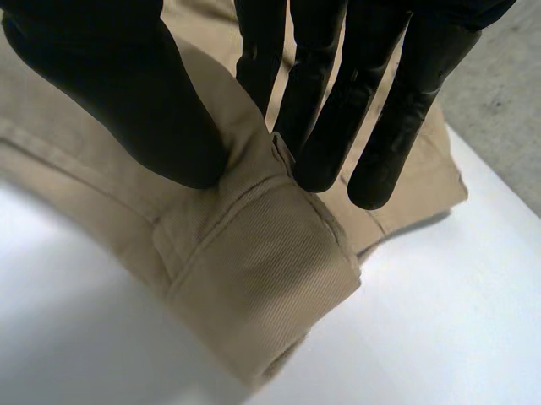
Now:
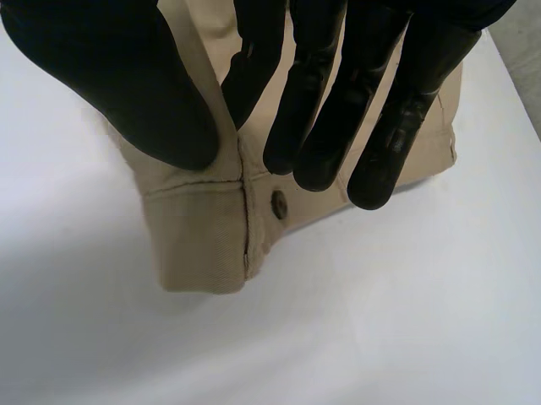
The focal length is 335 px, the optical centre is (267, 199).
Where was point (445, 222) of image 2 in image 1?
hidden
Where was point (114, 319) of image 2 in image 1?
out of view
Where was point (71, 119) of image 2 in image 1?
out of view
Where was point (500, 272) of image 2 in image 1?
[449, 209]
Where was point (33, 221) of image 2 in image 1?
out of view
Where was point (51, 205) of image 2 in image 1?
out of view
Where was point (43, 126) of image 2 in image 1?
out of view
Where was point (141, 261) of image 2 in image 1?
out of view
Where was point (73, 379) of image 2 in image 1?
out of view
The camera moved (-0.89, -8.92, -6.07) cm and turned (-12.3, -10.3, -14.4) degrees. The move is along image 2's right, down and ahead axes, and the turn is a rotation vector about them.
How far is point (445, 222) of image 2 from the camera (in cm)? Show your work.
In image 1: hidden, so can't triangulate
Depth ≈ 35.8 cm
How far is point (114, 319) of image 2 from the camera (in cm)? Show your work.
In image 1: out of view, so can't triangulate
Depth ≈ 18.8 cm
